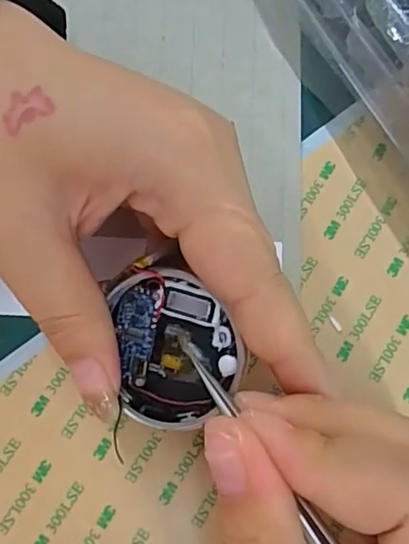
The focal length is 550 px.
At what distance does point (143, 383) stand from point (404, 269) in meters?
0.104

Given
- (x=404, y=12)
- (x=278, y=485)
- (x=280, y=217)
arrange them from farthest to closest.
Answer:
(x=280, y=217)
(x=404, y=12)
(x=278, y=485)

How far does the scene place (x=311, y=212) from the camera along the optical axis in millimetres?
204

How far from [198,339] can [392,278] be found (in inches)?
3.26

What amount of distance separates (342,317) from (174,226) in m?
0.086

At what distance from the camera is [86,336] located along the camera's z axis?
0.487 ft

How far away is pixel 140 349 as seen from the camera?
0.521 ft

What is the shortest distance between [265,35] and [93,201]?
0.120 meters

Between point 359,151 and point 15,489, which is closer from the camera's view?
point 15,489

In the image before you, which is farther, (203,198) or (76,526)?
(76,526)

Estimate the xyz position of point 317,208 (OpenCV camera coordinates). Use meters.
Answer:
(0.042, -0.024, 0.204)

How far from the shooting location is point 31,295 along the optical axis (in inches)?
5.74

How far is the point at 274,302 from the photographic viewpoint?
13.8cm

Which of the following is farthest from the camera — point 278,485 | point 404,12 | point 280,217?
point 280,217

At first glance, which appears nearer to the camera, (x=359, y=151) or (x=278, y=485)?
(x=278, y=485)

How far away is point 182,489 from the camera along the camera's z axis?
18.8cm

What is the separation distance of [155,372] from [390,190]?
11.2cm

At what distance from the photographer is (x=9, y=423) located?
19.1cm

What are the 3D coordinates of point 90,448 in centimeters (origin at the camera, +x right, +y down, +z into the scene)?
(-3.8, 5.9, 19.0)

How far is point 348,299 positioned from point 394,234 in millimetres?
30

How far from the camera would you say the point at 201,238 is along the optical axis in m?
0.137

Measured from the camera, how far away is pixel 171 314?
15.5 centimetres

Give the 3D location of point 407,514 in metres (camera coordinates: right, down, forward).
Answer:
(0.040, 0.047, 0.111)
